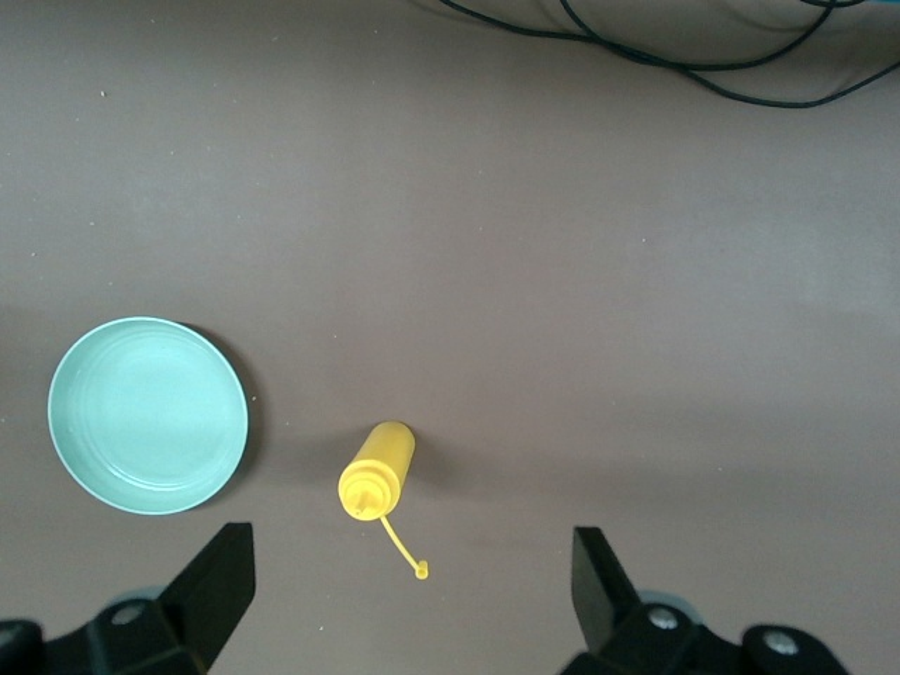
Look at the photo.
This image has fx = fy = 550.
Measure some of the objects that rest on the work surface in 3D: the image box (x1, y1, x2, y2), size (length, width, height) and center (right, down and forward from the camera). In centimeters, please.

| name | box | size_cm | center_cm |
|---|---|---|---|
| yellow squeeze bottle | [338, 422, 429, 579] | [9.9, 4.7, 15.5] | [-3.8, 12.4, 47.8] |
| turquoise plate | [48, 318, 248, 515] | [19.5, 19.2, 2.1] | [-30.2, 7.8, 54.8] |

